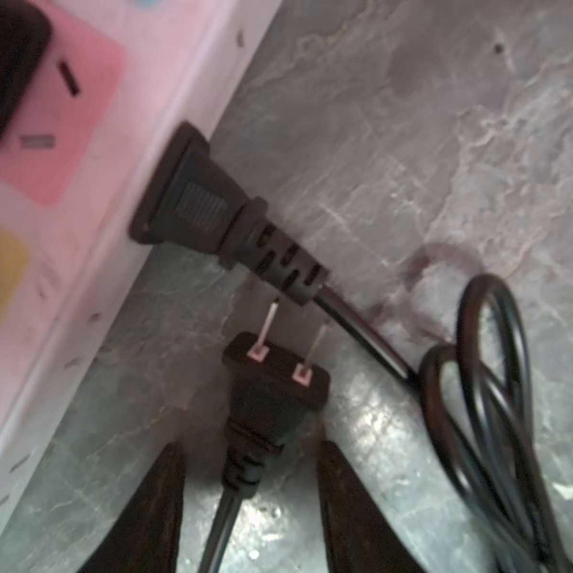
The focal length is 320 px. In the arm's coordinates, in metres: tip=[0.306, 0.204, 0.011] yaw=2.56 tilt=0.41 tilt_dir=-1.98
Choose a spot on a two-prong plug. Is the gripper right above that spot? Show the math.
Two-prong plug: pixel (280, 388)
Where the gripper would land: (252, 464)
Offset right in the image ≈ 0.008 m
Offset up in the image ≈ 0.027 m
Image right, in the arm's axes = (cos(yaw), sin(yaw)) = (cos(2.56), sin(2.56)) = (-0.836, 0.549)
Image up, in the arm's axes = (-sin(yaw), cos(yaw)) = (-0.549, -0.836)
Move = offset right · image right + offset up · image up = 0.008 · (-0.836, 0.549) + 0.027 · (-0.549, -0.836) = (-0.022, -0.018) m
Target = tip + move = (0.306, 0.204) + (-0.022, -0.018) = (0.284, 0.186) m
Distance to move = √((-0.022)² + (-0.018)²) = 0.028 m
Lined up (within 0.02 m)? 0.028 ≥ 0.02, so no
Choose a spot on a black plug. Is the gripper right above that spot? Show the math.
Black plug: pixel (197, 211)
Where the gripper would land: (252, 464)
Offset right in the image ≈ -0.011 m
Offset up in the image ≈ 0.067 m
Image right, in the arm's axes = (cos(yaw), sin(yaw)) = (cos(2.56), sin(2.56)) = (-0.836, 0.549)
Image up, in the arm's axes = (-sin(yaw), cos(yaw)) = (-0.549, -0.836)
Move = offset right · image right + offset up · image up = -0.011 · (-0.836, 0.549) + 0.067 · (-0.549, -0.836) = (-0.028, -0.062) m
Target = tip + move = (0.306, 0.204) + (-0.028, -0.062) = (0.278, 0.142) m
Distance to move = √((-0.028)² + (-0.062)²) = 0.068 m
Lined up (within 0.02 m)? 0.068 ≥ 0.02, so no
